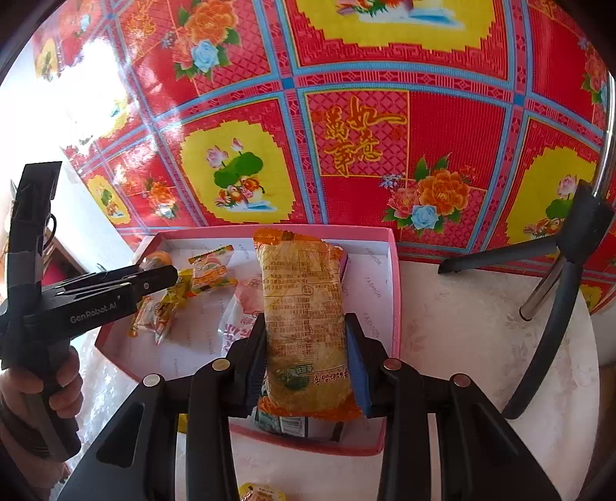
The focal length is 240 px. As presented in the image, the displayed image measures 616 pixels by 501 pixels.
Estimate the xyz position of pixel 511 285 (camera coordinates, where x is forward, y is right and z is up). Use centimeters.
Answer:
(16.2, 19.2, -2.7)

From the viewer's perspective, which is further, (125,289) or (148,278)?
(148,278)

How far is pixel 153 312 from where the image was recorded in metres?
0.18

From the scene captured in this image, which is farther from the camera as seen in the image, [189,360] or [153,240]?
[153,240]

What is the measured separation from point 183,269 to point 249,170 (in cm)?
13.0

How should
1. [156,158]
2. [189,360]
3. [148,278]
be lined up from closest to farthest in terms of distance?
[148,278]
[189,360]
[156,158]

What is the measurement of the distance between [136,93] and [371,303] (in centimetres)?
28.6

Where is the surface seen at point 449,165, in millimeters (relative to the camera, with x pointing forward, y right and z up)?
(130, 94, 61)

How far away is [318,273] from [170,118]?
18.5 centimetres

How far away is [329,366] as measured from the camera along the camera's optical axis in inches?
3.68

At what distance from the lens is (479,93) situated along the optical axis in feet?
0.27

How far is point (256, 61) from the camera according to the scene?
10.9 centimetres

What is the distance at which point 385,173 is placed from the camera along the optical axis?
153mm

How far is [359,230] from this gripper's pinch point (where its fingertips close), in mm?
99

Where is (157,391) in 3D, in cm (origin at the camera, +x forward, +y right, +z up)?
(5.5, -4.8, -4.3)

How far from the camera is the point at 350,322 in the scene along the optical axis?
105 mm

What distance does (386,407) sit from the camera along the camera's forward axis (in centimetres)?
6.1

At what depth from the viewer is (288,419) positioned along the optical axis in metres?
0.11

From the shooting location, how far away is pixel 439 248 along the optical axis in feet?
0.61

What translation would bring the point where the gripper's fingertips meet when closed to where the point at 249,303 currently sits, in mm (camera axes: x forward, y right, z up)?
(37, -44, 3)

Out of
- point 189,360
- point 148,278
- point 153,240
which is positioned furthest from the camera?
point 153,240

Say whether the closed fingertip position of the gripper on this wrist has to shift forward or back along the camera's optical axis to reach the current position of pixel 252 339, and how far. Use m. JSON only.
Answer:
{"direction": "back", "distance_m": 0.039}

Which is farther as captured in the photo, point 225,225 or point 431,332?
point 225,225

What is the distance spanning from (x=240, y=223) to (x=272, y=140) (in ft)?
0.35

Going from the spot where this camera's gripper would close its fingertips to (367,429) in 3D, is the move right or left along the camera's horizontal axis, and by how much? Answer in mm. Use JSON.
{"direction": "right", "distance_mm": 37}

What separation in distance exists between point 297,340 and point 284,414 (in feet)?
0.12

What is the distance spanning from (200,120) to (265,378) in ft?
0.62
